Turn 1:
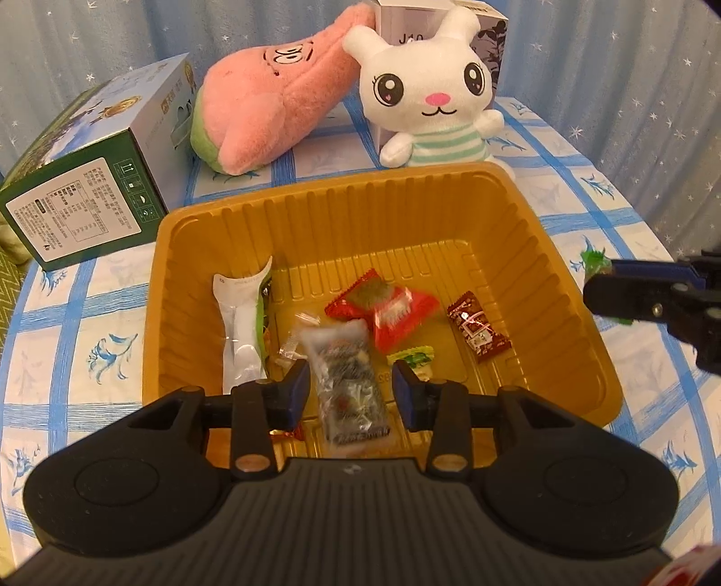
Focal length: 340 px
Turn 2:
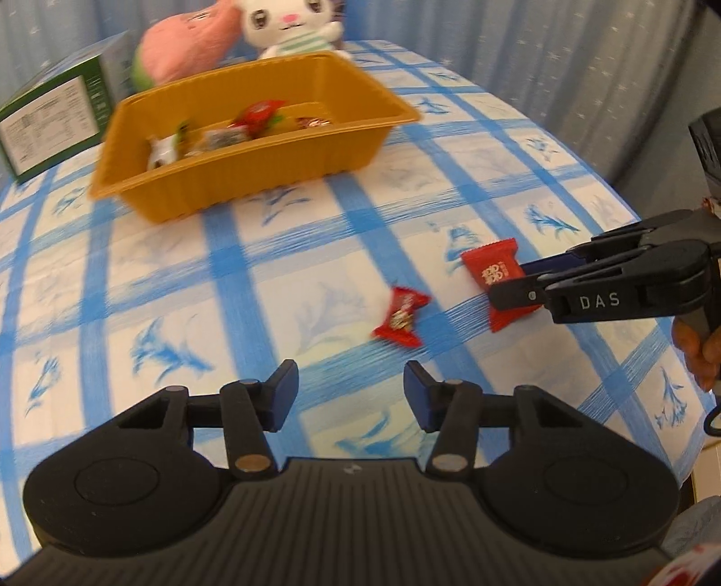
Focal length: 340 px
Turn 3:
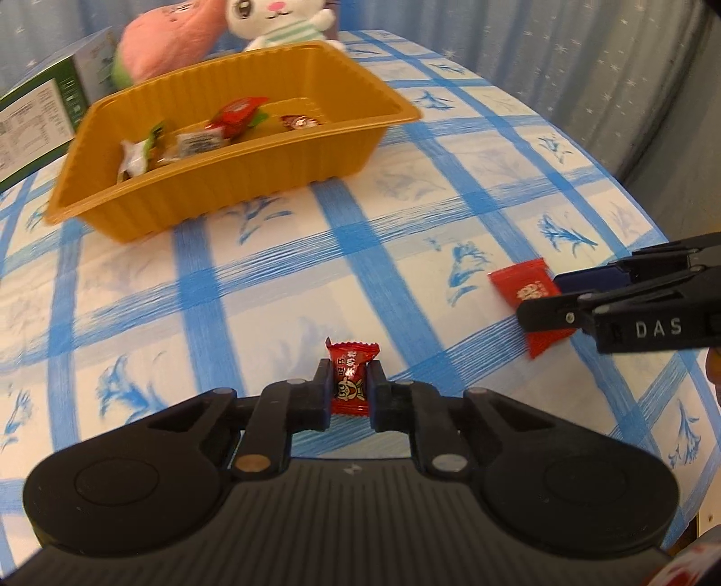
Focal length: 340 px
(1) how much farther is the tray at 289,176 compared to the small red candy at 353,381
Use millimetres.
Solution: 91 millimetres
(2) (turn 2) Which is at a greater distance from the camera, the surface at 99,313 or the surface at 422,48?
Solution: the surface at 422,48
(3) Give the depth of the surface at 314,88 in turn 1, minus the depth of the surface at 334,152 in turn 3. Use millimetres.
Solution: 69 millimetres
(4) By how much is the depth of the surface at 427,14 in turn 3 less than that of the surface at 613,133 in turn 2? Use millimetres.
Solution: 291 millimetres
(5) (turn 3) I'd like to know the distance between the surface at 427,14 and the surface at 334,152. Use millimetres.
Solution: 605 millimetres
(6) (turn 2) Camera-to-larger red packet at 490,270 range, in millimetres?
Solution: 227 millimetres
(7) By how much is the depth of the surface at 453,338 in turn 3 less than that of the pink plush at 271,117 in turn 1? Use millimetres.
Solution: 82 millimetres
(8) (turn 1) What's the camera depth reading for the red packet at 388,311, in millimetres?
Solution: 210 millimetres
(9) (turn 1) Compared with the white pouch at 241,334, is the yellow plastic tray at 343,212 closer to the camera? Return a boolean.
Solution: false
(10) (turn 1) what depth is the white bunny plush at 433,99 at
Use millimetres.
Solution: 239 millimetres
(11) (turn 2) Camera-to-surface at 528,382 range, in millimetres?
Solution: 198 millimetres
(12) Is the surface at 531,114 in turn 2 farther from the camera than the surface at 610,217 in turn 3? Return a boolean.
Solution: true
